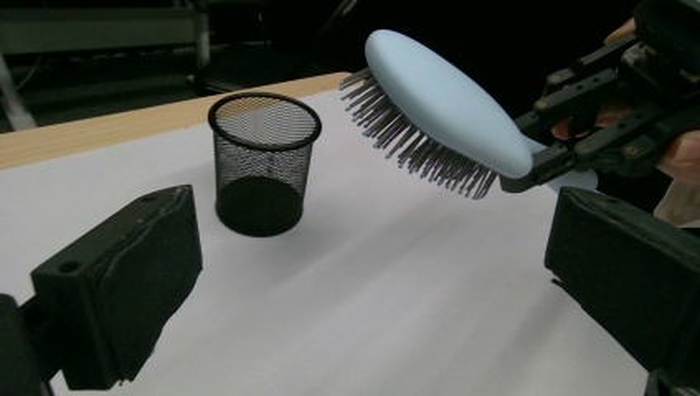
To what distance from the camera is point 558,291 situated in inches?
13.66

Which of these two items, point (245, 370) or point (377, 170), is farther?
point (377, 170)

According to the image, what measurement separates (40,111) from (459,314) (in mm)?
1781

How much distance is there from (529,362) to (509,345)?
0.70 inches

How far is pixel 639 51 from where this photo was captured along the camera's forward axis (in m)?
0.214

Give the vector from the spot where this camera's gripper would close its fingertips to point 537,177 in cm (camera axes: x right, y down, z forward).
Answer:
(10.4, -1.5, 10.5)

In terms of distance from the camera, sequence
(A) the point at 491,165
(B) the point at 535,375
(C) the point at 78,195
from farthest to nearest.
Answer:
1. (C) the point at 78,195
2. (B) the point at 535,375
3. (A) the point at 491,165

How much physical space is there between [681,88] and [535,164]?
0.270 ft

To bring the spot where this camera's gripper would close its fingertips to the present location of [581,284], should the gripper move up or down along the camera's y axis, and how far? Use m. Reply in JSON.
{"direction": "down", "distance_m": 0.017}

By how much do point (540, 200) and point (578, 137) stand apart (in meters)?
0.215

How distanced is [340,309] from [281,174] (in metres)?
0.116

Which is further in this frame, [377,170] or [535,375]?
[377,170]

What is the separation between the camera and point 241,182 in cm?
28.4

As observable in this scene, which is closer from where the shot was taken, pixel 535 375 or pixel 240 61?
pixel 535 375

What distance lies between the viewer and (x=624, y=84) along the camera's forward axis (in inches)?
8.69

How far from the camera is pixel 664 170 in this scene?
0.657 ft

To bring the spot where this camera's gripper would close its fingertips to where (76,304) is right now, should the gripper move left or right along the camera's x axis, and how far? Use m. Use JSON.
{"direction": "left", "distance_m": 0.053}

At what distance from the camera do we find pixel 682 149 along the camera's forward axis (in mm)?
188

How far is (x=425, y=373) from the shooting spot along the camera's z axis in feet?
0.839

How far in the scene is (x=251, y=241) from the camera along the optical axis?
1.035 feet

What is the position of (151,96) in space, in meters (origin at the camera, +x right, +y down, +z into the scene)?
(-0.927, -0.474, 1.660)

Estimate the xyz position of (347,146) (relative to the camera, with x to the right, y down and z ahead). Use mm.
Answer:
(-3, -68, 470)

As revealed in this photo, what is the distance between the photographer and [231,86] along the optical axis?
100.4 centimetres

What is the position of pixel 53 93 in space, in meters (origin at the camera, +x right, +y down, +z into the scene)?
(-1.270, -0.450, 1.522)

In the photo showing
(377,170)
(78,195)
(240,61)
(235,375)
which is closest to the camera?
(235,375)

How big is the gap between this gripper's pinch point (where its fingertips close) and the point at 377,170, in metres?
0.331

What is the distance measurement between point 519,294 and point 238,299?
0.250 metres
